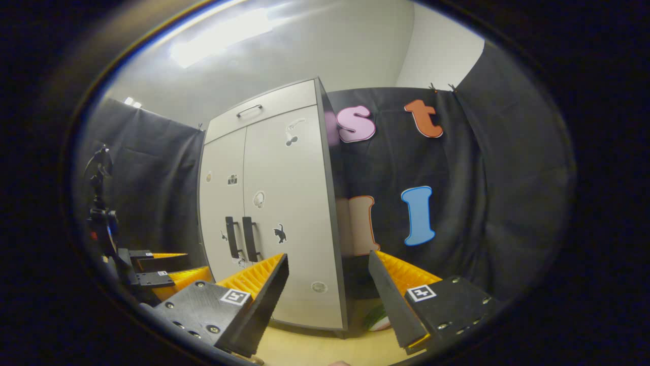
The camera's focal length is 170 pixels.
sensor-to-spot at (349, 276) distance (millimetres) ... 423
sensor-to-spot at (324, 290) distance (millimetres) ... 351
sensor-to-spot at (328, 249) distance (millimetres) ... 368
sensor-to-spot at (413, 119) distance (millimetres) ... 735
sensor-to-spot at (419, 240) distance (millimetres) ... 669
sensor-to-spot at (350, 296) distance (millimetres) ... 428
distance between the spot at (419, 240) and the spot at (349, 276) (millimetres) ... 465
